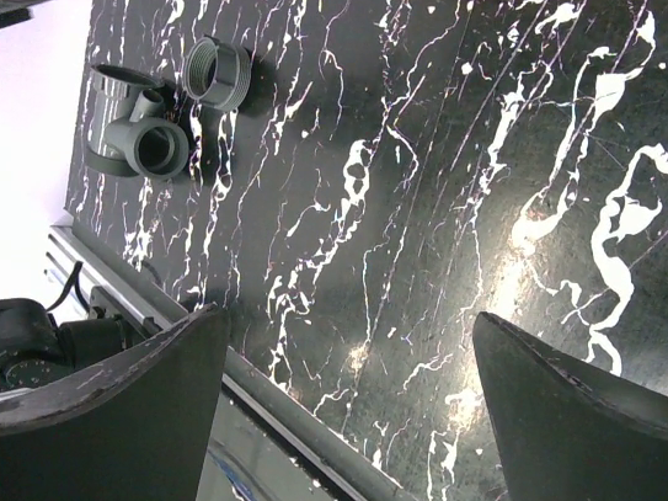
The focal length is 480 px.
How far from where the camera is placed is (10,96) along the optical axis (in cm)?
65.6

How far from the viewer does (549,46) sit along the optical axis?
9.56 inches

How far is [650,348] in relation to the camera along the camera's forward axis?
210mm

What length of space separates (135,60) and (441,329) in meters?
0.485

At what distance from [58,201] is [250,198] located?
0.488 metres

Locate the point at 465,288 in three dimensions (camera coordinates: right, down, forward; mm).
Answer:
(76, 22, 274)

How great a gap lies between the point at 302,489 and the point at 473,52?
32.5 centimetres

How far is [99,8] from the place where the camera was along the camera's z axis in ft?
2.093

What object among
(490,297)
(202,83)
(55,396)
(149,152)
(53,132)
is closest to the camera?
(55,396)

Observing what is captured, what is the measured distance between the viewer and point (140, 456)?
3.75 inches

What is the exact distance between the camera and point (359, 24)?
0.331 metres

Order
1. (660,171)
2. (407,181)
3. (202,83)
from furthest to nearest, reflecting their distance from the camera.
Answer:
1. (202,83)
2. (407,181)
3. (660,171)

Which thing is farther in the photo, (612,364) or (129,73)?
(129,73)

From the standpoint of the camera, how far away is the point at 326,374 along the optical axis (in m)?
0.349

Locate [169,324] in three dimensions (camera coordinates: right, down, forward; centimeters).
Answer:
(-17.5, 7.9, 51.6)

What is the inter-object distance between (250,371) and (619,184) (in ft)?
1.054

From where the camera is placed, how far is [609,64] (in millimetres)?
223

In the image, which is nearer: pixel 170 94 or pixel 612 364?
pixel 612 364

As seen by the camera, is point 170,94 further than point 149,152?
Yes

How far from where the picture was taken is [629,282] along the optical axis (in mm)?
216

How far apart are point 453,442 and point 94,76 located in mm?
461

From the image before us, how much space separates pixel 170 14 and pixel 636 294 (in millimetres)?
507

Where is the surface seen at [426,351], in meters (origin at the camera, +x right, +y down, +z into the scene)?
(0.056, 0.062, 0.291)
